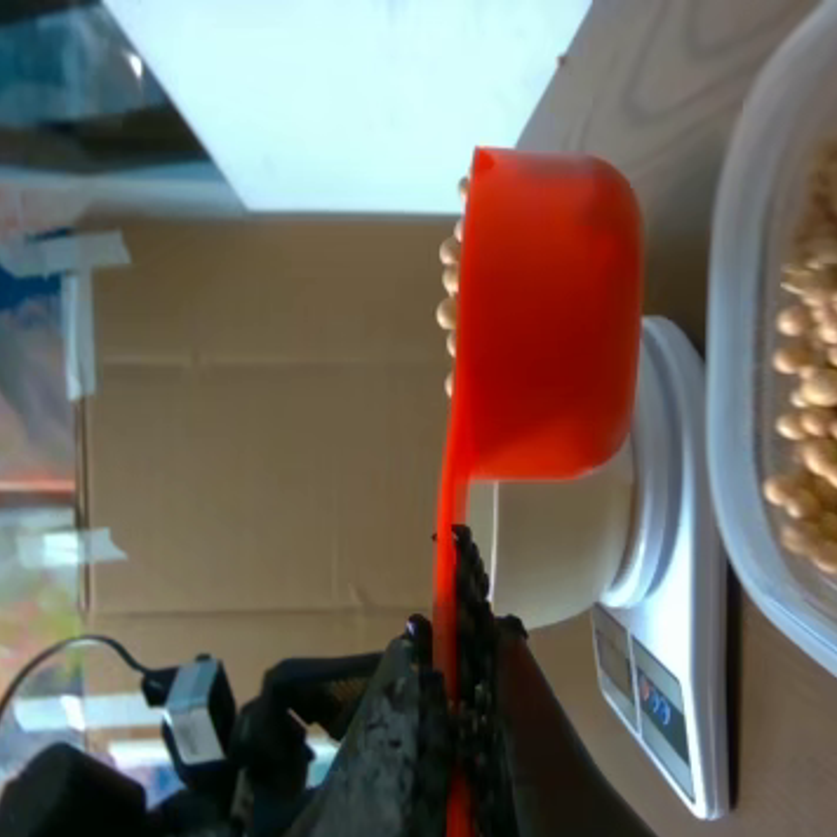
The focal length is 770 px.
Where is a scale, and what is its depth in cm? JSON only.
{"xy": [659, 612], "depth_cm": 34.7}
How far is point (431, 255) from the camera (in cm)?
117.0
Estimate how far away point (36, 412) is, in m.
1.178
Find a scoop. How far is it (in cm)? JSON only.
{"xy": [548, 269], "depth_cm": 10.8}
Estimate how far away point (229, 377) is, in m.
1.159
